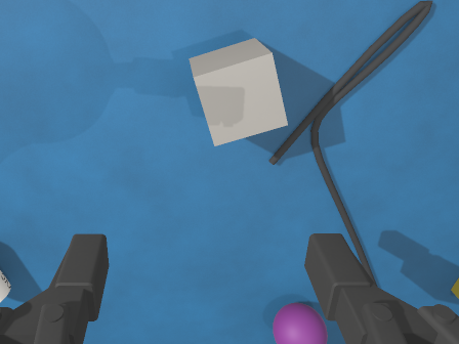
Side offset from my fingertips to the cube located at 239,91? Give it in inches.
right by 1.0

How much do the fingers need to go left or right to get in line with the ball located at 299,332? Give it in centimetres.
right by 8.5

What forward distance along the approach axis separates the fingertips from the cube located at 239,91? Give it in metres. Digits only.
0.104

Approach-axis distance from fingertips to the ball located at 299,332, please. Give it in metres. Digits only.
0.109

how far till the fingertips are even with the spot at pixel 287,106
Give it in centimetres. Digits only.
14.8

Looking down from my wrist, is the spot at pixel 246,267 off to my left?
no

